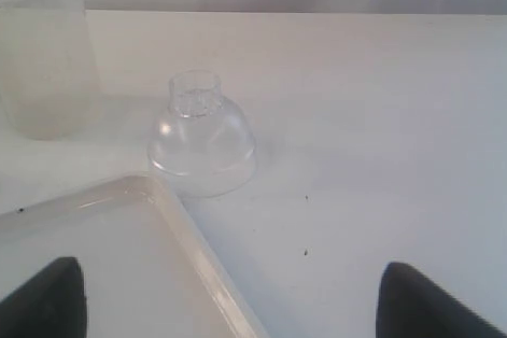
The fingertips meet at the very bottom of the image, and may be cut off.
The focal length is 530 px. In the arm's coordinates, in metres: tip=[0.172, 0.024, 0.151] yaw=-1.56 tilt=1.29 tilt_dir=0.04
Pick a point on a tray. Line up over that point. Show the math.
Tray: at (227, 307)
Spot straight below the gripper: below the image
Gap right in the image ≈ -0.013 m
Gap up in the image ≈ 0.125 m
Image right, in the arm's axes = (cos(yaw), sin(yaw)) = (cos(-1.56), sin(-1.56)) = (0.011, -1.000)
Image up, in the arm's axes = (-sin(yaw), cos(yaw)) = (1.000, 0.011)
Move = gap right * image right + gap up * image up = -0.013 * (0.011, -1.000) + 0.125 * (1.000, 0.011) = (0.125, 0.014) m
New position = tip + move = (0.172, 0.024) + (0.125, 0.014) = (0.297, 0.038) m
Distance to move = sqrt(0.125^2 + 0.014^2) = 0.126 m
Lined up already (within 0.02 m)? 0.126 >= 0.02, so no
